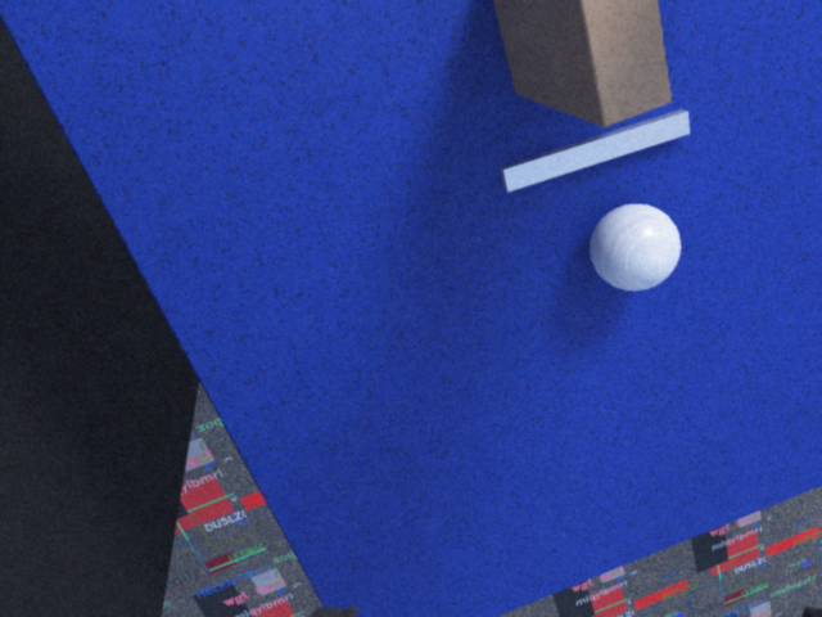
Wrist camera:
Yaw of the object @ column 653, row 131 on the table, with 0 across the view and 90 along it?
15°
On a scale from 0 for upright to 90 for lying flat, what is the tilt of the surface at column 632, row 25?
90°
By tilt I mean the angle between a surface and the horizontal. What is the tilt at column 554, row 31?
90°
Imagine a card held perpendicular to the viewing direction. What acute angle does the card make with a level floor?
27°
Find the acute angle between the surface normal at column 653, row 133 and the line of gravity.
0°
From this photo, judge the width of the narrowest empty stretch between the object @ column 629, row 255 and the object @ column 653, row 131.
3 cm
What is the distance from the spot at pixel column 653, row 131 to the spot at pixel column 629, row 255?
8 cm
